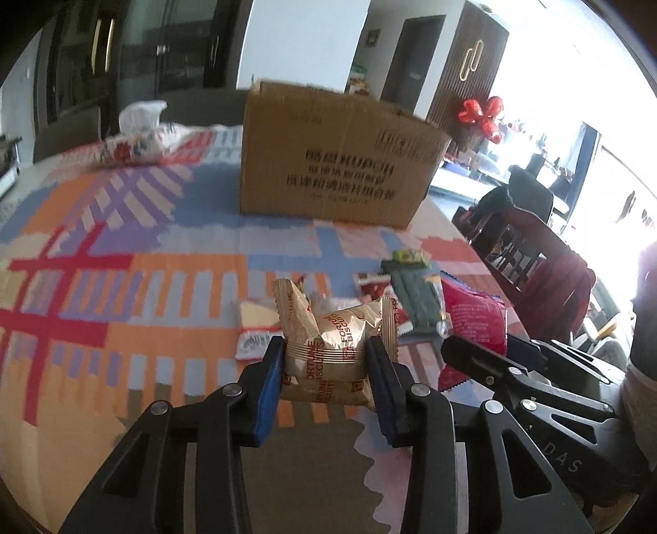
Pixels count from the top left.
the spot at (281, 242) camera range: 0.266 meters
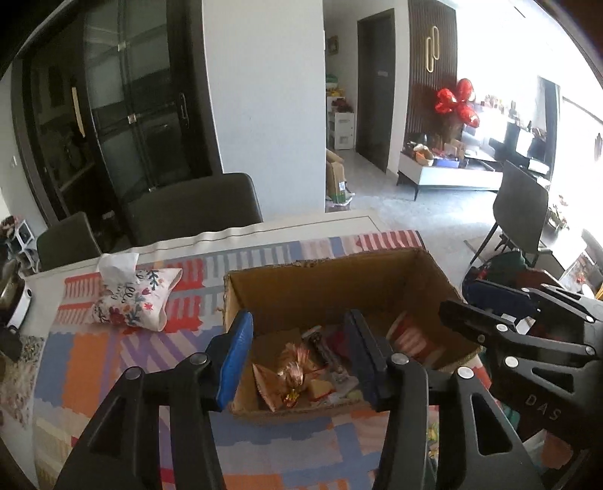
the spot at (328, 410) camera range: 0.155 meters
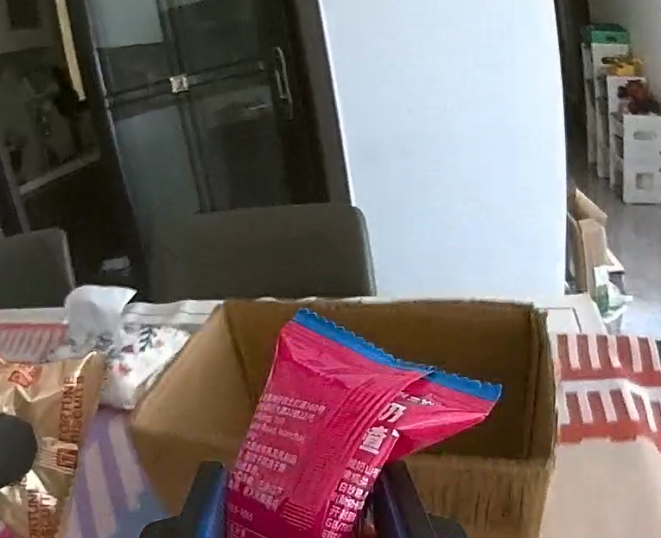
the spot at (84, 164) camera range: 2.517 meters
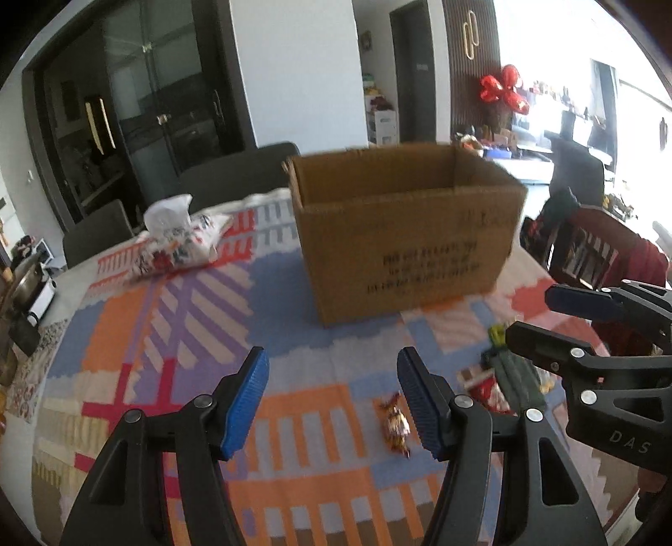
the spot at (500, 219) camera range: 0.209 meters
